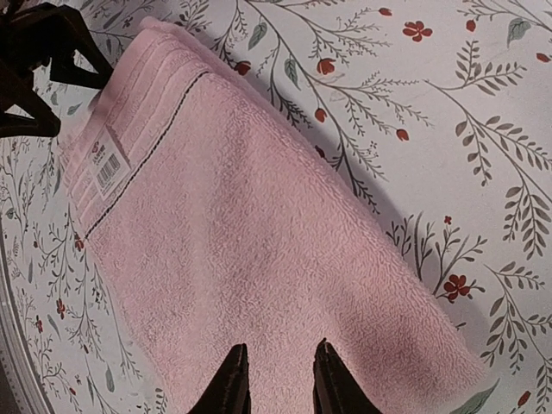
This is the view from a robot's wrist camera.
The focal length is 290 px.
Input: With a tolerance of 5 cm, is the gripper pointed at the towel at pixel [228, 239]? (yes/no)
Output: yes
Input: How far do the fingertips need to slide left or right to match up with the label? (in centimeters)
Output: About 11.4 cm left.
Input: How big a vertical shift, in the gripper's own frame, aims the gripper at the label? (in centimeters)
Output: Moving 3.7 cm up aligns it.
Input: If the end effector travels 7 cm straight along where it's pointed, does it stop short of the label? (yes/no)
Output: yes
